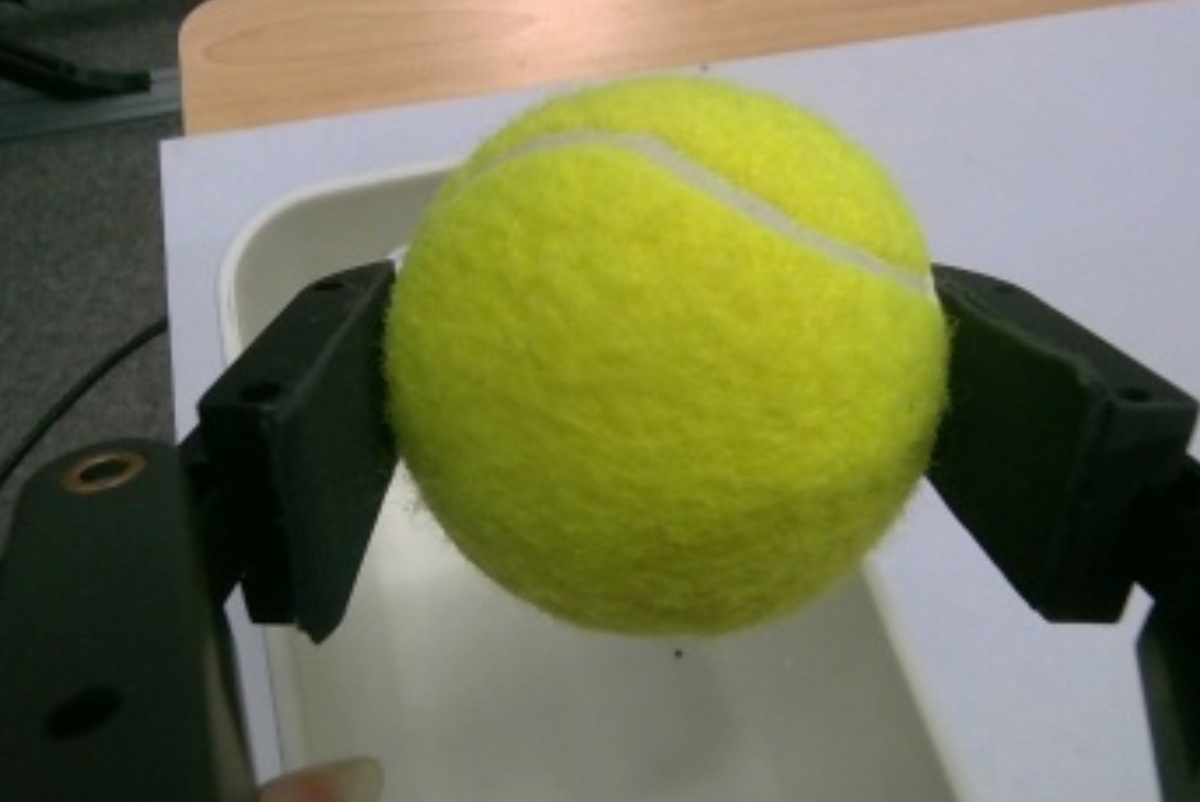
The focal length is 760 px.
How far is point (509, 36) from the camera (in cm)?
33.3
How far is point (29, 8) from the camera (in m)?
1.224
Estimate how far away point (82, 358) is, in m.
0.968
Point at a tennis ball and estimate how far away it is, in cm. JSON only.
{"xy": [662, 337], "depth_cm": 7.6}
